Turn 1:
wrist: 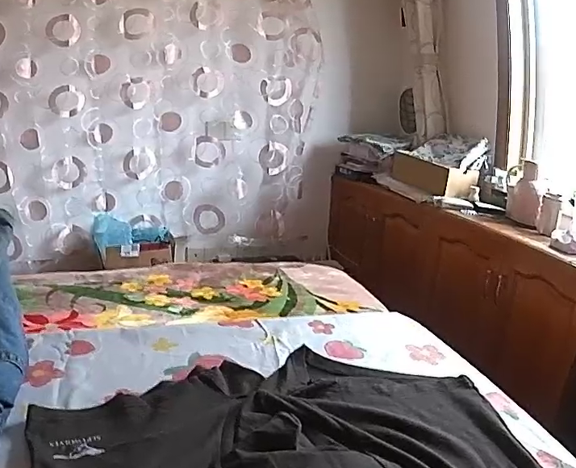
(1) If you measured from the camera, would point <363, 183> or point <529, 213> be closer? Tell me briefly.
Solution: Depth-wise, of point <363, 183> and point <529, 213>, the nearer is point <529, 213>.
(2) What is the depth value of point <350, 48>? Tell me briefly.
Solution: The distance from the camera to point <350, 48> is 2.47 metres.
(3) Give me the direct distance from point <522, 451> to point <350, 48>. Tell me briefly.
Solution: The estimated distance from point <350, 48> to point <522, 451> is 2.38 metres.
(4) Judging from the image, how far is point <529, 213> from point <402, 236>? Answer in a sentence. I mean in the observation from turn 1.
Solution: The direct distance between point <529, 213> and point <402, 236> works out to 0.58 metres.
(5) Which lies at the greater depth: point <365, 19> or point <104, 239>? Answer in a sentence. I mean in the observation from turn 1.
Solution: When point <365, 19> and point <104, 239> are compared by camera distance, the farther is point <365, 19>.
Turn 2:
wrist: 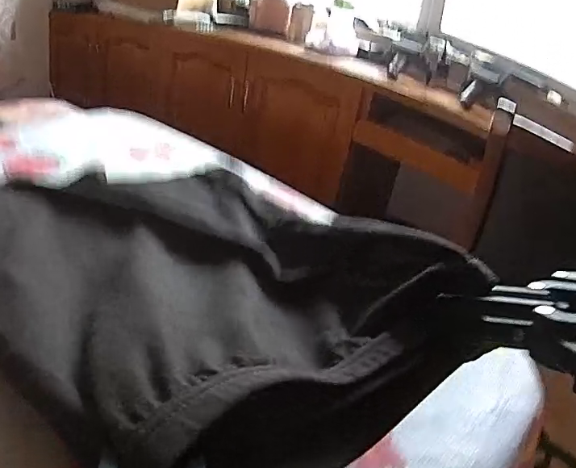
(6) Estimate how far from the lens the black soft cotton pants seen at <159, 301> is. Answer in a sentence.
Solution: Relative to the camera, the black soft cotton pants seen at <159, 301> sit at a depth of 0.20 metres.
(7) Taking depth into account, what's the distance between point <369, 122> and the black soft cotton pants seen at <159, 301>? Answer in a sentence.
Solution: The distance from point <369, 122> to the black soft cotton pants seen at <159, 301> is 1.21 metres.
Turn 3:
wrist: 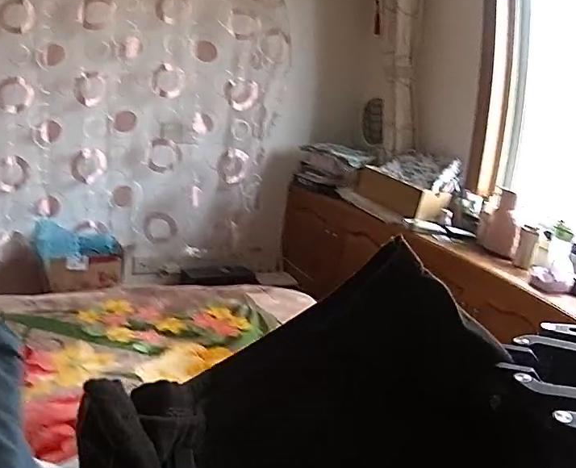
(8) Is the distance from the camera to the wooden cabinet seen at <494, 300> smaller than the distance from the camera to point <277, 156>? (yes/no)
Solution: yes
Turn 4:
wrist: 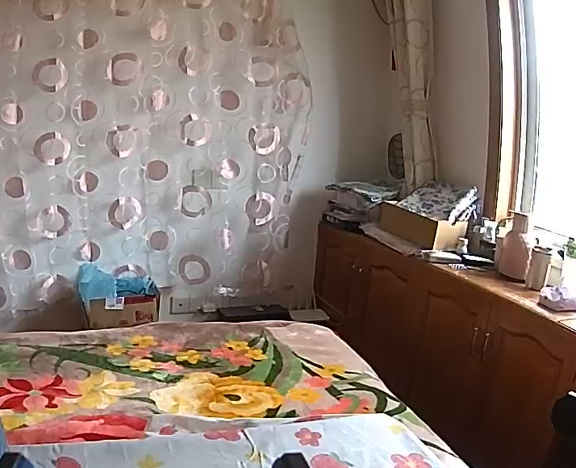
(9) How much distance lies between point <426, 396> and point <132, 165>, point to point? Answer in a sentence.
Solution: The vector from point <426, 396> to point <132, 165> has a length of 1.56 metres.
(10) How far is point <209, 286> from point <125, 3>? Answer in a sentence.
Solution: The vector from point <209, 286> to point <125, 3> has a length of 1.37 metres.
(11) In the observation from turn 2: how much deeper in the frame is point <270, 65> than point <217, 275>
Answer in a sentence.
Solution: Point <270, 65> is more remote from the camera than point <217, 275> by 1.21 metres.
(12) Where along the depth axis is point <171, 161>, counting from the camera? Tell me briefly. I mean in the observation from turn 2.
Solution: The image puts point <171, 161> at a depth of 0.41 metres.
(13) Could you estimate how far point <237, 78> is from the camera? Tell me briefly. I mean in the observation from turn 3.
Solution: The range from the camera to point <237, 78> is 2.13 metres.
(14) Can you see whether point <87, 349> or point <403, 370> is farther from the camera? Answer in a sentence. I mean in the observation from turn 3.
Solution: Seen from the camera, of point <87, 349> and point <403, 370> the further one is point <87, 349>.
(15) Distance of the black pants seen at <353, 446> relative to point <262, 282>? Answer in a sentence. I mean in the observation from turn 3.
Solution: Point <262, 282> and the black pants seen at <353, 446> sit about 2.16 metres from each other.
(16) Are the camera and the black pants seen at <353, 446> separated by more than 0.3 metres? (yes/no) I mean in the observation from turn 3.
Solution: no
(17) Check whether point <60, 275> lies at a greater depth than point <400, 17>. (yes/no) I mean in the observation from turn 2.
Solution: no
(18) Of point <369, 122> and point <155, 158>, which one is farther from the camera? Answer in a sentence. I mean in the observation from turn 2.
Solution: Comparing point <155, 158> with point <369, 122>, the object at greater depth is point <369, 122>.
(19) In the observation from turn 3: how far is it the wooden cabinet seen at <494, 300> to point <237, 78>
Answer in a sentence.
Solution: From the wooden cabinet seen at <494, 300> to point <237, 78> it is 1.38 metres.
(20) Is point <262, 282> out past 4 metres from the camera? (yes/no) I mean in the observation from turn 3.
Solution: no
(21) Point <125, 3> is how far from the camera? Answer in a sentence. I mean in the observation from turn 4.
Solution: From where the picture was taken, point <125, 3> is about 1.94 metres away.
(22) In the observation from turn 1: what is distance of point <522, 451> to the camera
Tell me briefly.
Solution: Looking through the camera, point <522, 451> is about 0.39 metres away.
